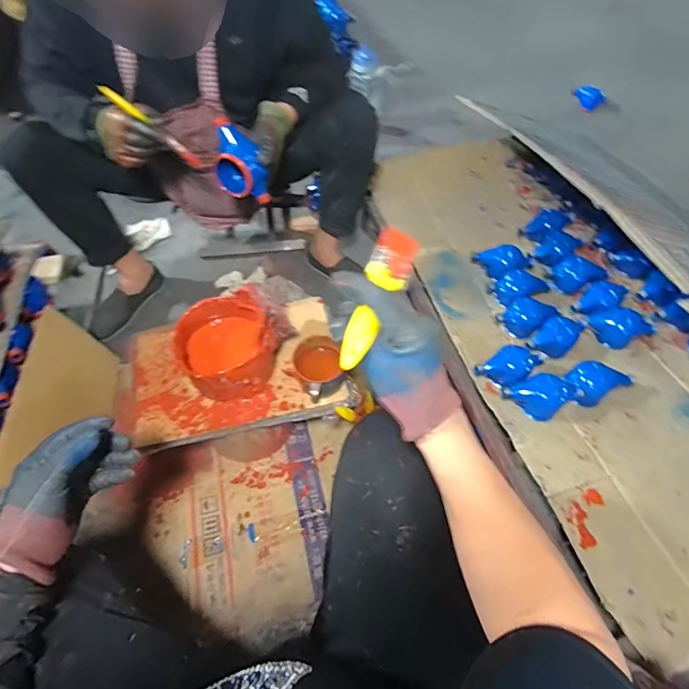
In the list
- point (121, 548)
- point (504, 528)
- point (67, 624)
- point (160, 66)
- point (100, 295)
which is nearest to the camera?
point (504, 528)

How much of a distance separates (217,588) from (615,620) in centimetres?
69.8

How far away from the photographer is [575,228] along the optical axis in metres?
1.251

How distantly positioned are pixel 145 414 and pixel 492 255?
0.907 meters

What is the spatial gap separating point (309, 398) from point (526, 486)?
457mm

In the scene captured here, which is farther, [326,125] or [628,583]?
[326,125]

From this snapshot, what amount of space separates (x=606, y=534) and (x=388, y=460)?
56.8 cm

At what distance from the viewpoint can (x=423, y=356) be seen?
1.097ft

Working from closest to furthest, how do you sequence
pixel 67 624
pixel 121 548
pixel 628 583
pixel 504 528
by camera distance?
pixel 504 528 → pixel 67 624 → pixel 628 583 → pixel 121 548

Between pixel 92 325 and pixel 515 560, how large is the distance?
118.3 cm

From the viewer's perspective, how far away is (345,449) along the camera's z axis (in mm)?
500

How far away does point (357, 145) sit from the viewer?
0.927 meters

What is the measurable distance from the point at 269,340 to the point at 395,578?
42.9cm

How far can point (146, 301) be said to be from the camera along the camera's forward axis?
1.178 m

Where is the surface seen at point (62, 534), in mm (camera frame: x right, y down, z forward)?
(-263, 177, 385)

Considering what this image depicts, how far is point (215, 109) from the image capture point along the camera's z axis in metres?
0.878

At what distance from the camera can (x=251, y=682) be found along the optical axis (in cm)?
25.3

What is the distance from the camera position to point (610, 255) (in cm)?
114.1

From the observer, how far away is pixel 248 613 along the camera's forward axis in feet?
2.493

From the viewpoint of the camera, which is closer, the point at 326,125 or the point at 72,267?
the point at 326,125

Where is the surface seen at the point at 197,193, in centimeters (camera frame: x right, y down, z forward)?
(-37.3, -38.4, 104.8)

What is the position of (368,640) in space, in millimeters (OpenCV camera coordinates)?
(24, 299, 417)

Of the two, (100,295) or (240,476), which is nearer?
(240,476)
